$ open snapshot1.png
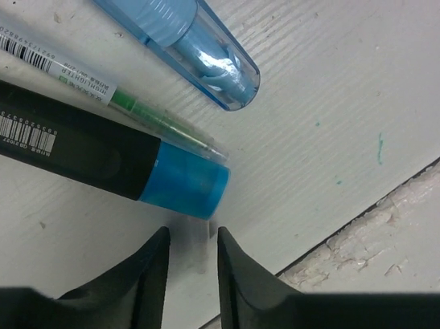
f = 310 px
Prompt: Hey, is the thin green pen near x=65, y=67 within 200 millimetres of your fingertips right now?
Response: Yes.

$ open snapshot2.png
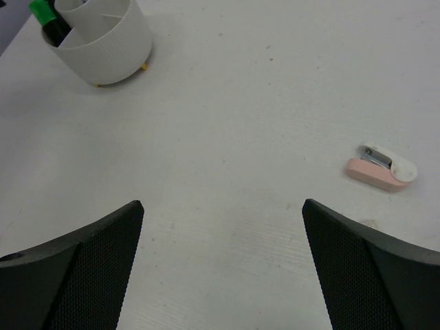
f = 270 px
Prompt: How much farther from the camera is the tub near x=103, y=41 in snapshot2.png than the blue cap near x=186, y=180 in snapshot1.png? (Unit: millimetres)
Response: 246 millimetres.

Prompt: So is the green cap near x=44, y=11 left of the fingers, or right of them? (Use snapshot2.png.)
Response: Left.

